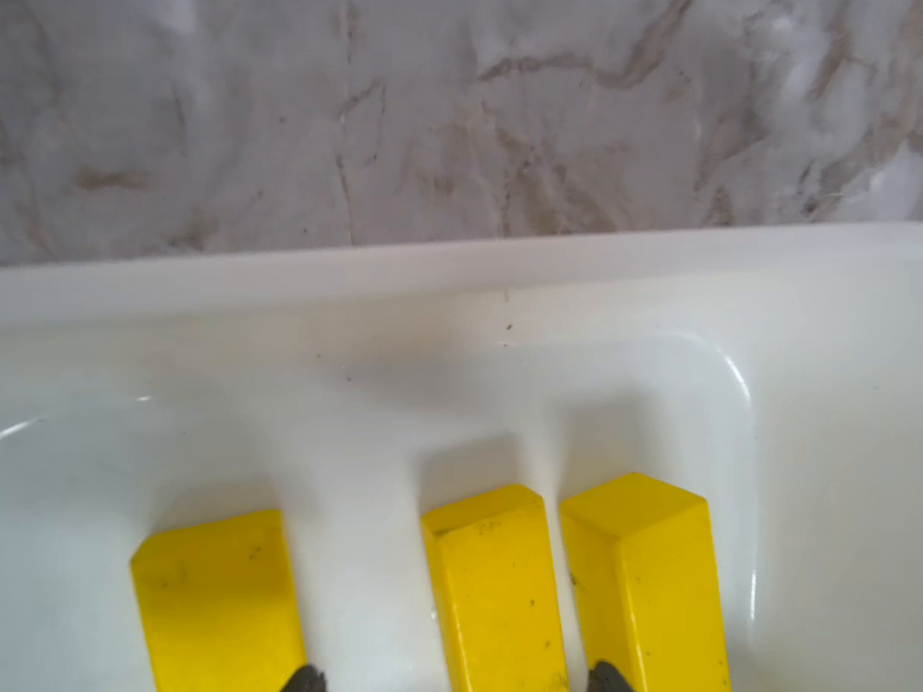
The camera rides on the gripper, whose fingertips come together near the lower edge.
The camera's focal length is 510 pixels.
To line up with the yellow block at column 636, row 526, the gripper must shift right.
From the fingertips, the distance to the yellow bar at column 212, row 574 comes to 5 cm.
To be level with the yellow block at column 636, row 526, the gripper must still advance 3 cm.
